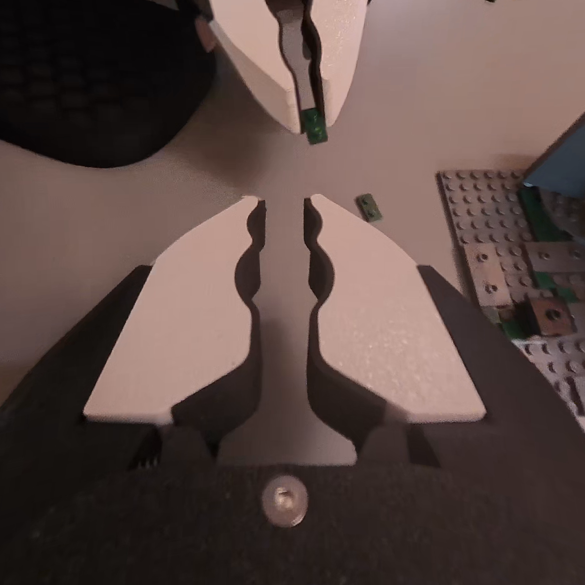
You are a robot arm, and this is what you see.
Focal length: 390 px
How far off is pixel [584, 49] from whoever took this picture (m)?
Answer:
0.257 meters
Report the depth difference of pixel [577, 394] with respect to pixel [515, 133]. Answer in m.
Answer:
-0.049 meters
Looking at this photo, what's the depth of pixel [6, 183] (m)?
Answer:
0.201 meters
